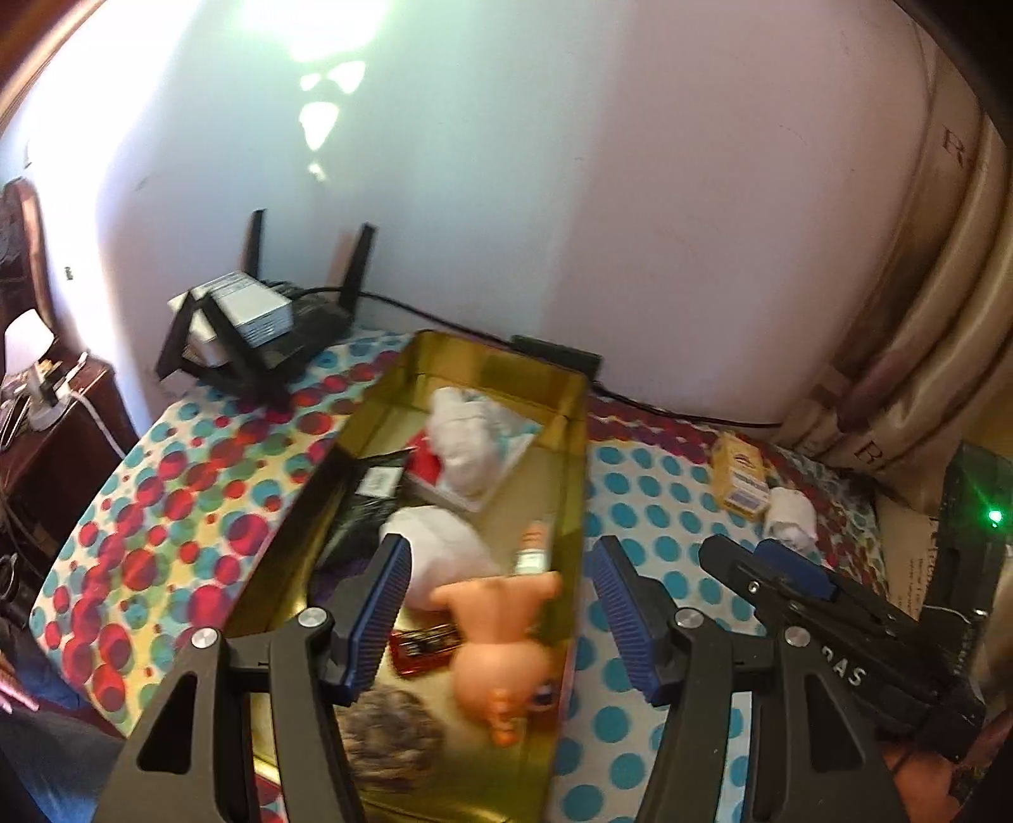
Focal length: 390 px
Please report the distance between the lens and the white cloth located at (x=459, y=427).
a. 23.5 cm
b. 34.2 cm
a.
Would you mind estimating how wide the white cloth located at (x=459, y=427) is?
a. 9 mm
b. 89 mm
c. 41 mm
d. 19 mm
c.
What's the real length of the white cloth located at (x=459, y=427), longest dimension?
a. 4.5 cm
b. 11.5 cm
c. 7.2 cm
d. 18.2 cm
c.
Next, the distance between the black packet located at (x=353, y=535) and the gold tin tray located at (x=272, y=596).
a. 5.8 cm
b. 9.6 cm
a.
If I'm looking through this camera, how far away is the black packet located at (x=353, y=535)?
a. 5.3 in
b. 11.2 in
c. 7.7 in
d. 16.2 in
c.
